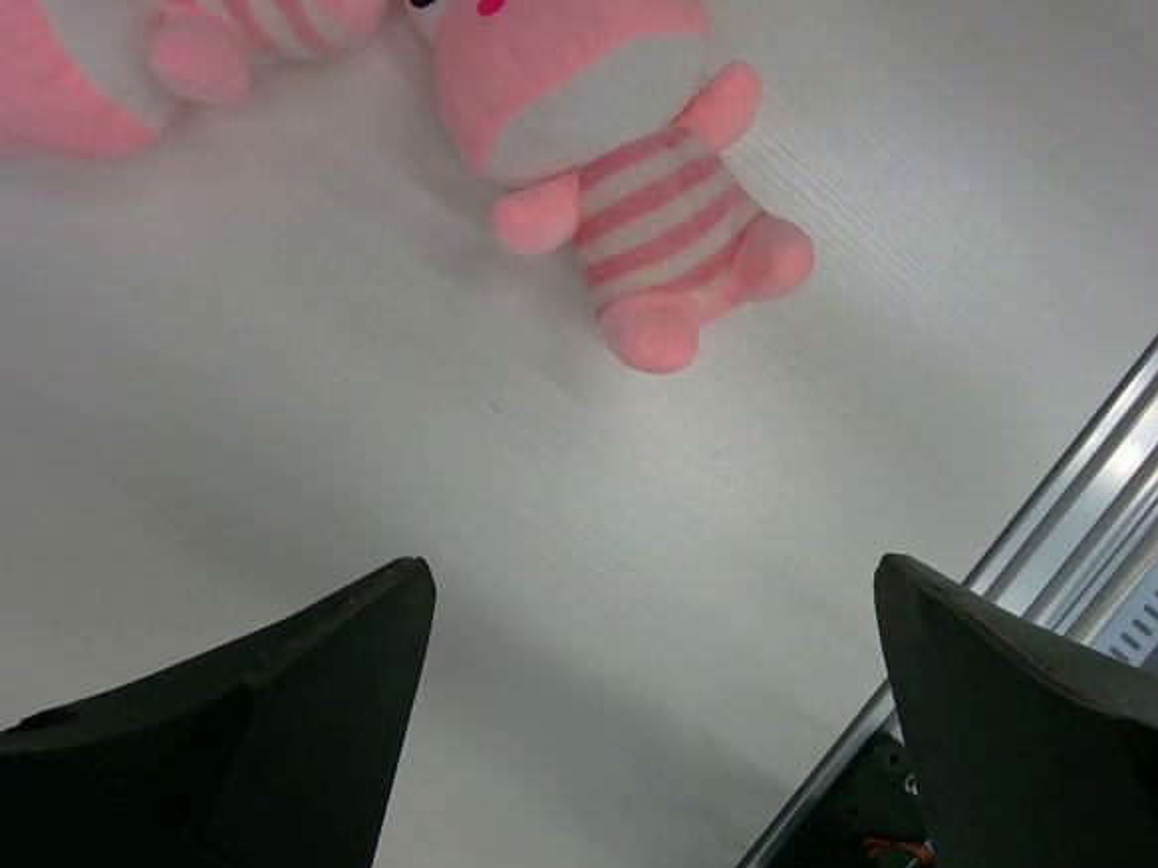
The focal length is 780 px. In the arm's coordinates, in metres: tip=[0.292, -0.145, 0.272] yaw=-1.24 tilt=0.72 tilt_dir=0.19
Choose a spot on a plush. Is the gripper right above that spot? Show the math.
Plush: at (588, 108)
Where the gripper would land: (592, 439)
Gap right in the picture ≈ -0.004 m
Gap up in the picture ≈ 0.137 m
Picture right, in the arm's axes = (cos(yaw), sin(yaw)) = (cos(-1.24), sin(-1.24)) = (0.325, -0.946)
Picture up, in the arm's axes = (-sin(yaw), cos(yaw)) = (0.946, 0.325)
Move = gap right · picture right + gap up · picture up = -0.004 · (0.325, -0.946) + 0.137 · (0.946, 0.325) = (0.128, 0.048) m
New position = tip + move = (0.292, -0.145) + (0.128, 0.048) = (0.420, -0.097) m
Length of the move = √(0.128² + 0.048²) = 0.137 m
Lined up (within 0.02 m)? 0.137 ≥ 0.02, so no
